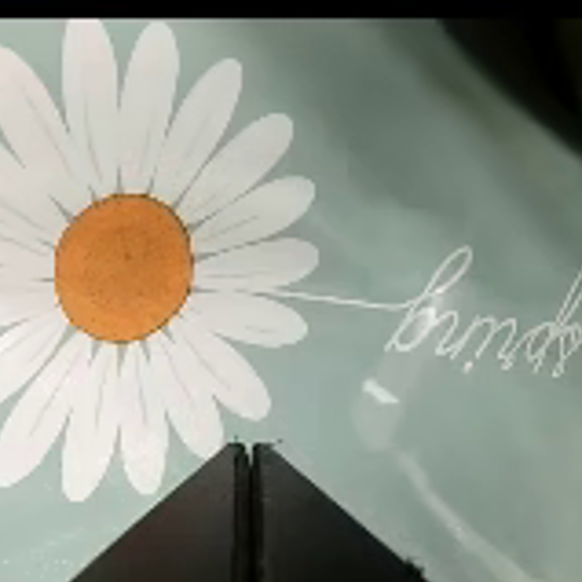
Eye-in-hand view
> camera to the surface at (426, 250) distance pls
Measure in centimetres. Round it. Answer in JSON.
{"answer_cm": 28}
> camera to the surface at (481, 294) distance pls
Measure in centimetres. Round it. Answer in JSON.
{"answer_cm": 29}
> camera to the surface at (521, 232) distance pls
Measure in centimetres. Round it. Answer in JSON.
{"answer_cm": 30}
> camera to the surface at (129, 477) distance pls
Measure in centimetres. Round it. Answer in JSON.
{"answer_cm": 23}
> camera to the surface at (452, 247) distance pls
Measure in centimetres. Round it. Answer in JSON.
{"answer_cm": 28}
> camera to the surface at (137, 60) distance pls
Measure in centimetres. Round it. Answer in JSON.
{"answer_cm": 21}
